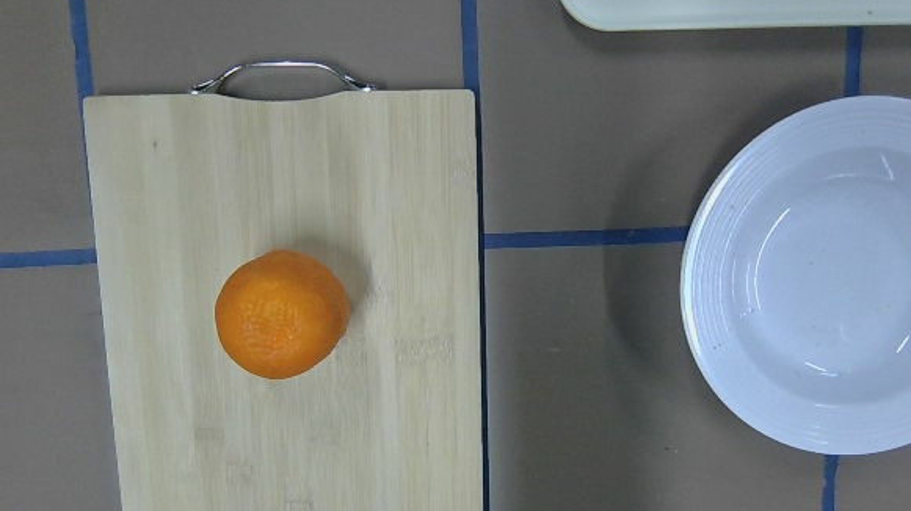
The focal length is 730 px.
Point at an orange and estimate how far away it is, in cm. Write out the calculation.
Location: (283, 309)
Edges: (234, 359), (327, 266)
Size in the image = sqrt((327 - 234)**2 + (359 - 266)**2) = 132 px
Actual size ~ 7.4 cm
Depth = focal length * actual size / size in the image = 730 * 7.4 / 132 = 40.9 cm
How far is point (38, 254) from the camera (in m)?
0.470
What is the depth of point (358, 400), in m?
0.474
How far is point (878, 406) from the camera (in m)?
0.470
